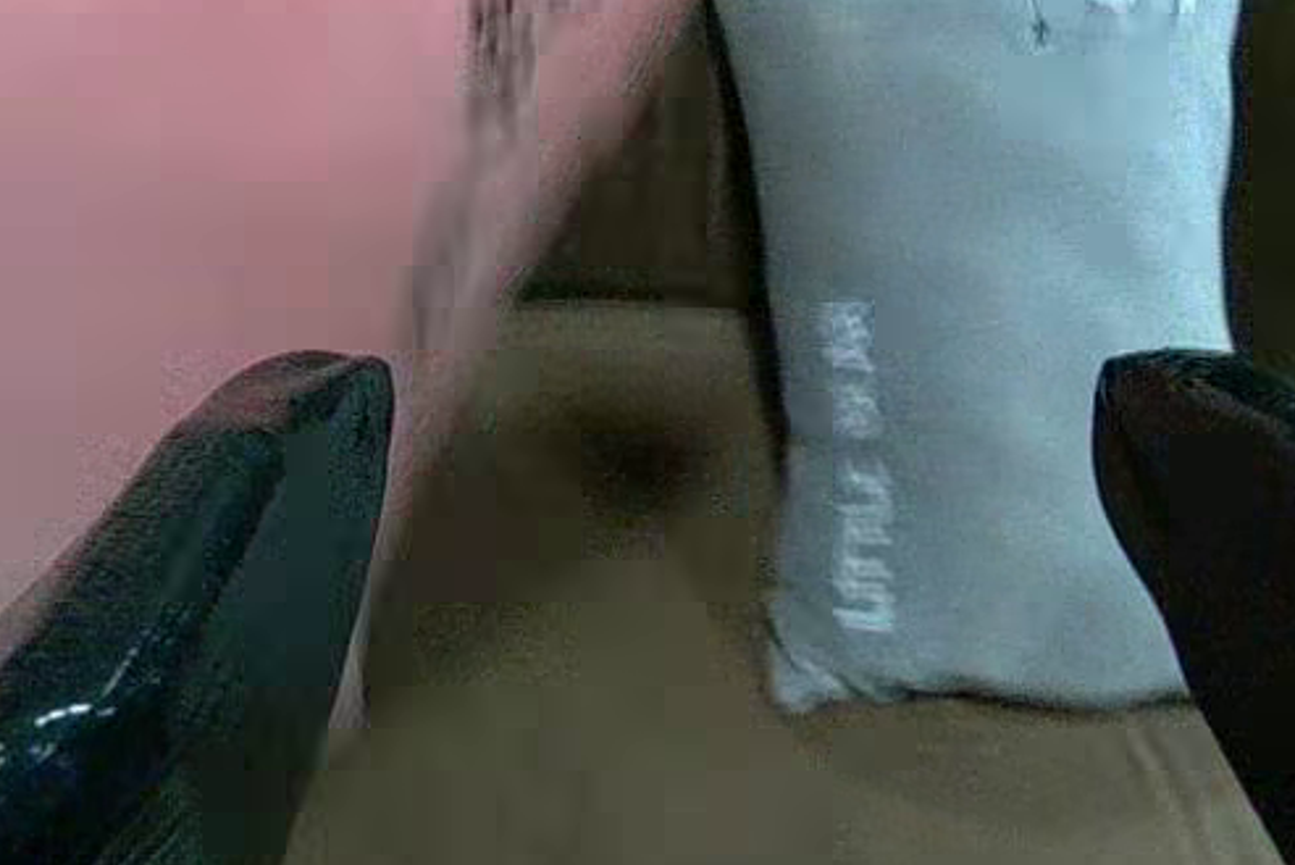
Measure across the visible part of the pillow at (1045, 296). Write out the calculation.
Real size ≈ 21.4 cm
Opposite edges: (775, 320), (1223, 281)
Size in pixels = √((1223 - 775)² + (320 - 281)²) = 450 px
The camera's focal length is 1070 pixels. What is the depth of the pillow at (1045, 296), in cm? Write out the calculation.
Distance from the camera = focal length · real size / size in pixels = 1070 · 21.4 / 450 = 50.9 cm
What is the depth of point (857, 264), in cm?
53.4
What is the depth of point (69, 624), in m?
0.061
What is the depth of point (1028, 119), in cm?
51.5
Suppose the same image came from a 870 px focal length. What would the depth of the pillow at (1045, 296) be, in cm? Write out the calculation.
Distance from the camera = focal length · real size / size in pixels = 870 · 21.4 / 450 = 41.4 cm
